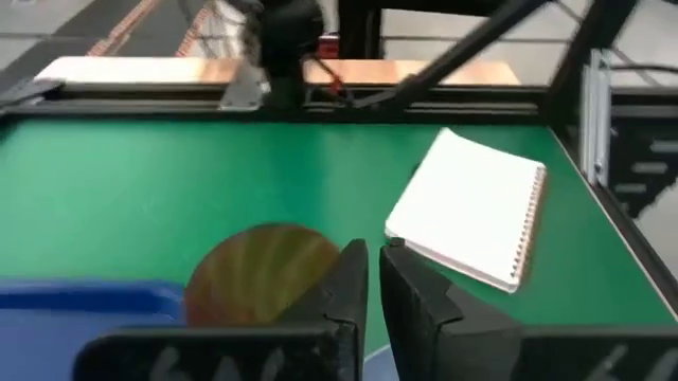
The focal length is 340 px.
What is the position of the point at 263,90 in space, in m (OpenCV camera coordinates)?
(-0.108, -0.142, 0.469)

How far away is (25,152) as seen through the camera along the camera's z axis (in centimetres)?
41.7

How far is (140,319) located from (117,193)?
0.162 metres

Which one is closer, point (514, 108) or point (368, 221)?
point (368, 221)

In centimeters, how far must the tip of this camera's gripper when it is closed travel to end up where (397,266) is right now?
2.6

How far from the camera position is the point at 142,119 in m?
0.465

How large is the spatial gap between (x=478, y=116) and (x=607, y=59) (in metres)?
0.150

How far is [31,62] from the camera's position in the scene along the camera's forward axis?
2.246m

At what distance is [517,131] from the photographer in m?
0.447

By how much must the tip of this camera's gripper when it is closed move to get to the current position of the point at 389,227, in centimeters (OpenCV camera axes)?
(3.5, 1.3, 22.0)

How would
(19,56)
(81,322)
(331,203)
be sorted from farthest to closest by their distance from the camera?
(19,56), (331,203), (81,322)

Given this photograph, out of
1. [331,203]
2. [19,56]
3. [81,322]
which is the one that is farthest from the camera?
[19,56]

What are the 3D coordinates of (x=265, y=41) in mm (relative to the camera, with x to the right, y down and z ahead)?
(-82, -164, 367)

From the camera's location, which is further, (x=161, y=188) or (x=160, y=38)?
(x=160, y=38)

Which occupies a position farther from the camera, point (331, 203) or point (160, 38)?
point (160, 38)

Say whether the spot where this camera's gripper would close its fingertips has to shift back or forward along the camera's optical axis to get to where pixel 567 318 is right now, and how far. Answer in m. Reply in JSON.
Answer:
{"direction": "forward", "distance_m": 0.171}

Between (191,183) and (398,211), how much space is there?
9.12 inches

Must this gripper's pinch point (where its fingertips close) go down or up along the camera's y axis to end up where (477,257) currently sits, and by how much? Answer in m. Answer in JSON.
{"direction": "down", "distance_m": 0.038}

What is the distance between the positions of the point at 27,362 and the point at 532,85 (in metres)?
0.629

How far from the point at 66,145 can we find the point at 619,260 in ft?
2.063

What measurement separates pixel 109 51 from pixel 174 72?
2390mm

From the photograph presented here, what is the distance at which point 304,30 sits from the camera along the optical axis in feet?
1.237

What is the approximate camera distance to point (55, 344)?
0.263 m

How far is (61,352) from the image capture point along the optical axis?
25.9 centimetres

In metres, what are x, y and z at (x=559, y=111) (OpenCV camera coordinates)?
(0.281, -0.107, 0.439)

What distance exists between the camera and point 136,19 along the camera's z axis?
272.8cm

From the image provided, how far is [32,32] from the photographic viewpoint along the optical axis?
255.2cm
